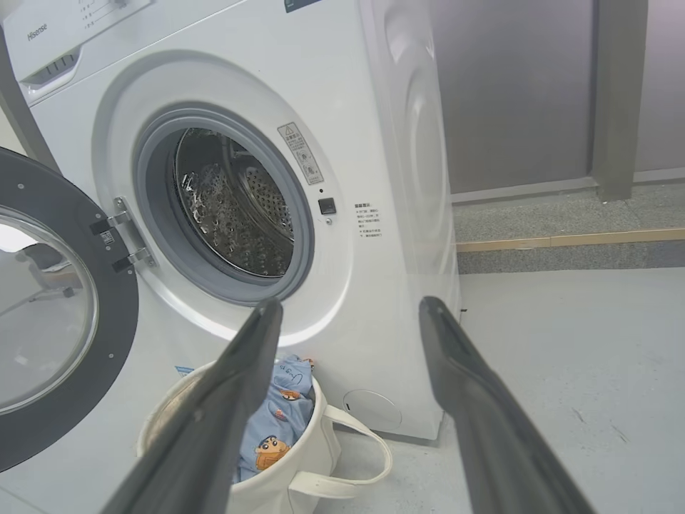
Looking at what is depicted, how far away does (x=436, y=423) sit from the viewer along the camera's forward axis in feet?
1.935

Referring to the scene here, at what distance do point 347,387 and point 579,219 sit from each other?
0.879 metres

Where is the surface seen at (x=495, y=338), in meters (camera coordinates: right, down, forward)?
(0.364, 0.193, 0.831)

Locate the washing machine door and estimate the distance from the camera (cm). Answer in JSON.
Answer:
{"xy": [4, 314], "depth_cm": 48.3}

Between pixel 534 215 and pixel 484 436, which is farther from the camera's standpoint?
pixel 534 215

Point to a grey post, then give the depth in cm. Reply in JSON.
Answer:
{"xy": [618, 93], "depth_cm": 95.4}

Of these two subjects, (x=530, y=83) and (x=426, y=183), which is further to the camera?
(x=530, y=83)

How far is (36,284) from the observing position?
51.3 cm

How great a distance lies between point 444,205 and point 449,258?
128 millimetres

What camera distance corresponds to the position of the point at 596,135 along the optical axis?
111.2cm

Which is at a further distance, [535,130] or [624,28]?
[535,130]

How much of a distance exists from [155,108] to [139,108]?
29 millimetres

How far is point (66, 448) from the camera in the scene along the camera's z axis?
0.837 metres

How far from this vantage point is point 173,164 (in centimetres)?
61.6

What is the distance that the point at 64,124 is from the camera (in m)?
0.562

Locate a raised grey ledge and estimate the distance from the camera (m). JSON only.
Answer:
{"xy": [647, 208], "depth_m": 0.981}

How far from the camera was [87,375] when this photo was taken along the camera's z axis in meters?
0.570

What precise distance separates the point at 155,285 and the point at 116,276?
0.281 ft

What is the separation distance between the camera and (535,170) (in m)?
1.249

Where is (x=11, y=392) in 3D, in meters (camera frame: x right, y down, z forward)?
(-0.464, 0.189, 0.485)
